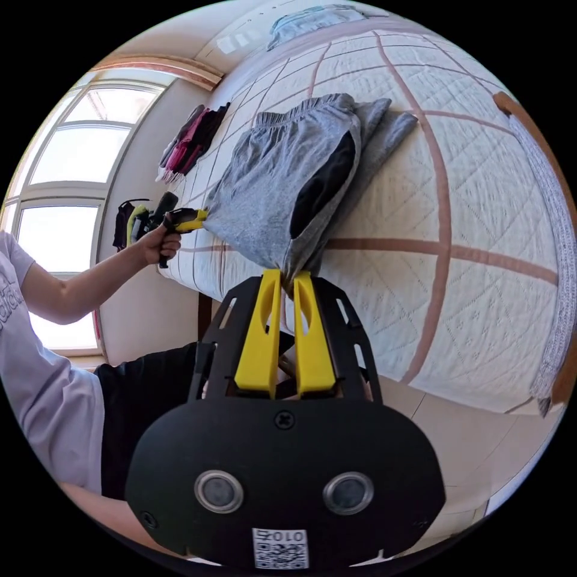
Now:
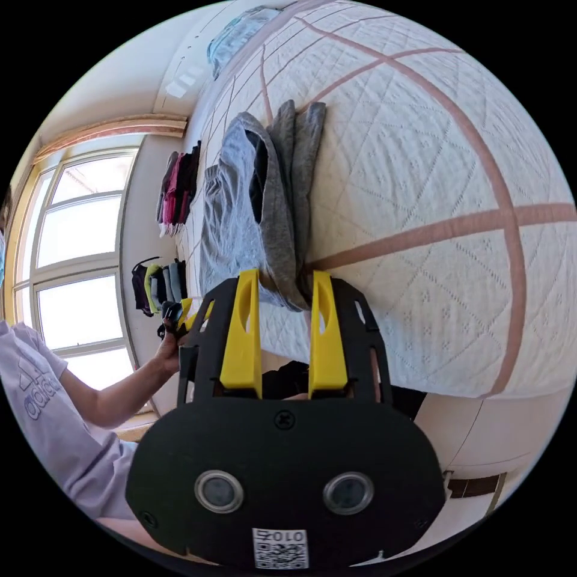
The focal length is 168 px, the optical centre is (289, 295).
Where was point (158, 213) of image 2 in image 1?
[164, 157]
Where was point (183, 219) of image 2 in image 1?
[186, 170]
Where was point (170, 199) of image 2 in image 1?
[181, 148]
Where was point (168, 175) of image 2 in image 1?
[188, 125]
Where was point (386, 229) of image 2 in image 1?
[355, 233]
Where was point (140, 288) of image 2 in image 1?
[123, 226]
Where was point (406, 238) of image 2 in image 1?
[366, 242]
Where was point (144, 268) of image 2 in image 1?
[131, 207]
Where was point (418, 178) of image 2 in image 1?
[388, 207]
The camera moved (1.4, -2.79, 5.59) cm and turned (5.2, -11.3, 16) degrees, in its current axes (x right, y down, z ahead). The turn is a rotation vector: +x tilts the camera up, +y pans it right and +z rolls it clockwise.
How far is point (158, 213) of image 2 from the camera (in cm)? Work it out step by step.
Match in image 1: (164, 157)
Lens distortion: too large to triangulate
Depth by eye: about 66.2 cm
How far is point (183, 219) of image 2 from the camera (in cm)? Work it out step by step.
Match in image 1: (186, 170)
Lens distortion: too large to triangulate
Depth by eye: about 77.1 cm
